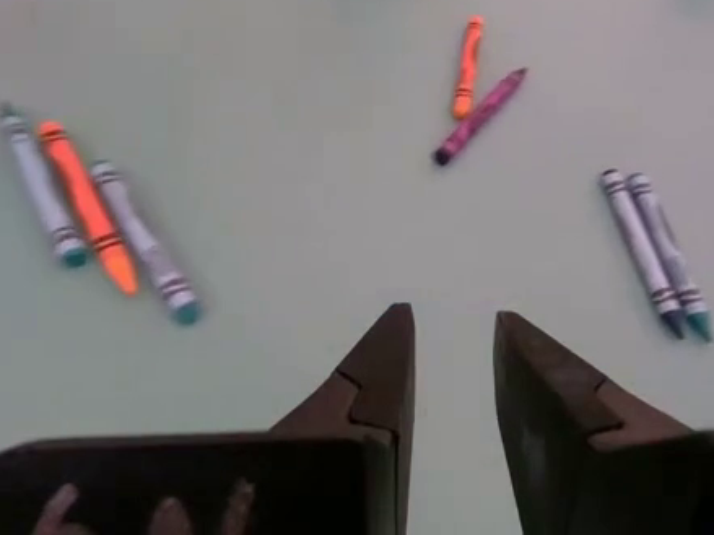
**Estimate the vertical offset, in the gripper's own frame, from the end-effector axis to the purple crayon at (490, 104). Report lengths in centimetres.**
up 3 cm

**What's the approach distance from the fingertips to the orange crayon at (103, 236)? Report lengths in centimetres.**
9 cm

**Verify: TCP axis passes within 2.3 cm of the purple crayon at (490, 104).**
no

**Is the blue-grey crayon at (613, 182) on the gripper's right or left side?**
right

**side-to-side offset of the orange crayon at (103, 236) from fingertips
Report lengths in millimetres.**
left 128 mm

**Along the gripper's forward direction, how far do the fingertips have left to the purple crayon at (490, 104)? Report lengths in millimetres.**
190 mm

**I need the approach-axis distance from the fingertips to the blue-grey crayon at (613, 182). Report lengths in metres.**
0.16 m

